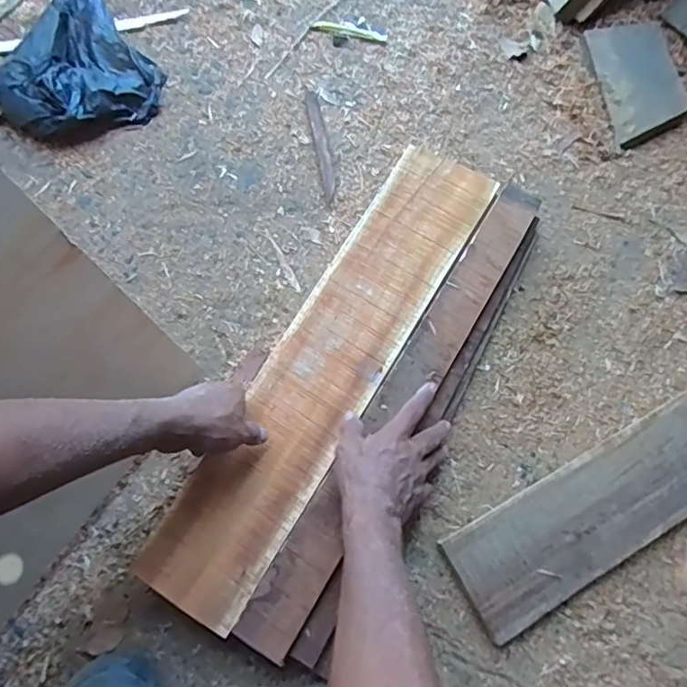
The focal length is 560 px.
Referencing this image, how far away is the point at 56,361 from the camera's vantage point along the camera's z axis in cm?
51.0

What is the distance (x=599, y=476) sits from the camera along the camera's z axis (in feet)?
2.116

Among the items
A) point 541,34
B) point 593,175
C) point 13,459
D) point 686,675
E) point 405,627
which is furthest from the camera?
point 541,34

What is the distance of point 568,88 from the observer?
0.884 metres

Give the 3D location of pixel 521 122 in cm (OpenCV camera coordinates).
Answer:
(28.6, -35.4, 87.0)

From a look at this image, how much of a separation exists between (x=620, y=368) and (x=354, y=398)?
0.365 meters

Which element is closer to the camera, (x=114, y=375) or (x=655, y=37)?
(x=114, y=375)

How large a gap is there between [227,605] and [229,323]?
13.27 inches

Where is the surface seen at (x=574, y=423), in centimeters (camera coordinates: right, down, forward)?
(29.0, 10.0, 69.3)

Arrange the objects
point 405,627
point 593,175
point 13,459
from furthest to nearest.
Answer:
point 593,175 > point 405,627 > point 13,459

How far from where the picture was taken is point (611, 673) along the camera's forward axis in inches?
23.52

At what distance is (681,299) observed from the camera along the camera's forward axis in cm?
76.2

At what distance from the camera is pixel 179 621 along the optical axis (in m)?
0.607

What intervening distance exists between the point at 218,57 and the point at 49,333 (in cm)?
63.8

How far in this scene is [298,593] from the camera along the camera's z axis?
55.5 centimetres

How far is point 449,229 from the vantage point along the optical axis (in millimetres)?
721

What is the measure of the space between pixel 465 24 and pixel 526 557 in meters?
0.871

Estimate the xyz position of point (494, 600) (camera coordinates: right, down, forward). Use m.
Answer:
(0.161, 0.273, 0.597)

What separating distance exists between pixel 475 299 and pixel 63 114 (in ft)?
2.082

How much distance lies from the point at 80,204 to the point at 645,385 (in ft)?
2.665

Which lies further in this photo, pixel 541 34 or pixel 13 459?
pixel 541 34

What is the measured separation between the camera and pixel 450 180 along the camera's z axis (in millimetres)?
753

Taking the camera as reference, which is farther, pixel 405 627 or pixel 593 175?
pixel 593 175
